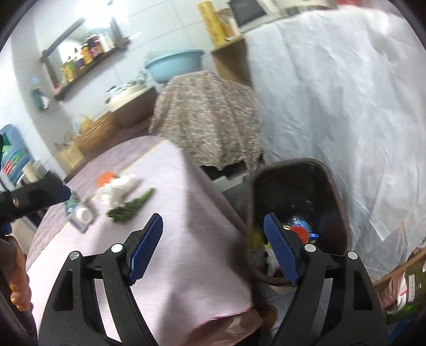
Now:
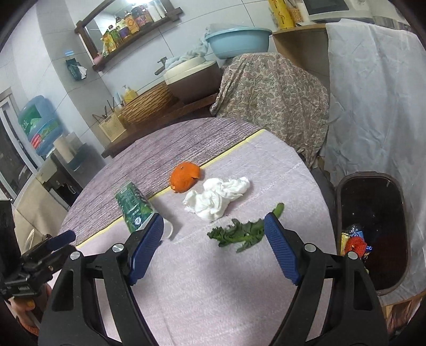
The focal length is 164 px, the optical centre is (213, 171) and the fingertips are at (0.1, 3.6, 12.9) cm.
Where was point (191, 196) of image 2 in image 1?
[99, 190]
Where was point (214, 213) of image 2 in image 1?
[113, 201]
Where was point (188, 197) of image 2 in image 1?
[98, 191]
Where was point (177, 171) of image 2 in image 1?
[100, 179]
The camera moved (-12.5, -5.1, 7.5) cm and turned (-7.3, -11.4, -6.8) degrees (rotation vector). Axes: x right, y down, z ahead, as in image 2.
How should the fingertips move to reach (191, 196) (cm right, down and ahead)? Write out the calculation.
Same point in image 1: (99, 190)
Lens distortion: too large to triangulate
Depth by eye ≈ 20.4 cm
Right of the camera = (x - centre x) * depth / focal length = (191 - 213) * 20.4 / 164 = -2.7 cm
Down from the camera = (y - centre y) * depth / focal length = (196 - 171) * 20.4 / 164 = 3.1 cm
Offset = (right, down, depth) - fingertips = (-2.7, 3.1, 20.4) - (0.1, 3.6, 12.9) = (-2.8, -0.5, 7.5) cm
If I closed now, would that point be between the fingertips? no
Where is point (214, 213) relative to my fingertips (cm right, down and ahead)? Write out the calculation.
Same point in image 1: (113, 201)
Lens distortion: too large to triangulate
Depth by eye ≈ 19.4 cm
Right of the camera ≈ 0.2 cm
Down from the camera ≈ 5.1 cm
Offset = (right, down, depth) - fingertips = (0.2, 5.1, 19.4) - (0.1, 3.6, 12.9) = (0.1, 1.5, 6.5) cm
If I closed now, would that point be between the fingertips? no
